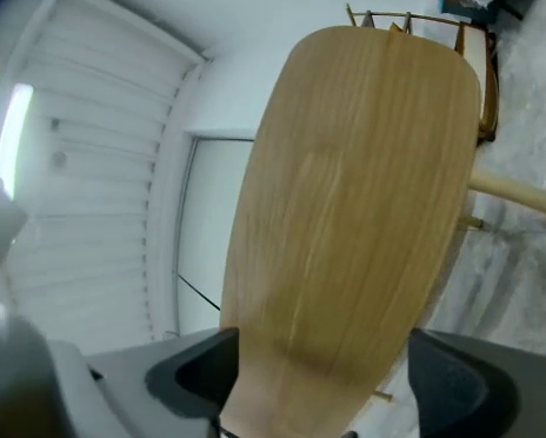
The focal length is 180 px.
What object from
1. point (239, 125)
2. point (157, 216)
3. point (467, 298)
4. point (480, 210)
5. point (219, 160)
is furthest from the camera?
point (157, 216)

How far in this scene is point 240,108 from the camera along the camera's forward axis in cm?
150.3

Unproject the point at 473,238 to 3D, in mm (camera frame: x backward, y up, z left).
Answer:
(-374, -42, -685)

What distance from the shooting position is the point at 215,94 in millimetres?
1753

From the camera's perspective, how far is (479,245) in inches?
13.04

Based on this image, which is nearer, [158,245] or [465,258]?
[465,258]

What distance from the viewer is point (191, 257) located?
218.0cm

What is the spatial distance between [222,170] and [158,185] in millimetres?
1014

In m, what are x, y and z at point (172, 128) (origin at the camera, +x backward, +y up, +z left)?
(-2.082, 1.110, 1.262)

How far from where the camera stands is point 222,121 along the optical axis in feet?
5.346

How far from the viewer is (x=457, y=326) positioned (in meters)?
0.304

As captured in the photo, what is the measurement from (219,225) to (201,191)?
0.512 meters

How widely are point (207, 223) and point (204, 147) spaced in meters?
0.903

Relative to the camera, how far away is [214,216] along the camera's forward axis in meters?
1.920

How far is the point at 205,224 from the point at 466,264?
85.12 inches

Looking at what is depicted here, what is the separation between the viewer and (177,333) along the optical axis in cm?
259.3

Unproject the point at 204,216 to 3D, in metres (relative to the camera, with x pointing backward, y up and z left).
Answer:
(-2.029, 0.042, 0.773)

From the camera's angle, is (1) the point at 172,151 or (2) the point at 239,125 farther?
(1) the point at 172,151

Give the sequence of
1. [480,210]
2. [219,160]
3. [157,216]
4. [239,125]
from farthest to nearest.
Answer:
[157,216] → [219,160] → [239,125] → [480,210]

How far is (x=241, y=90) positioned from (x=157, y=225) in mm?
1856

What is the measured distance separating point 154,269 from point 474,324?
10.110ft

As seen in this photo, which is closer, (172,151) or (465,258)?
(465,258)

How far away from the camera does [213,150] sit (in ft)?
6.580
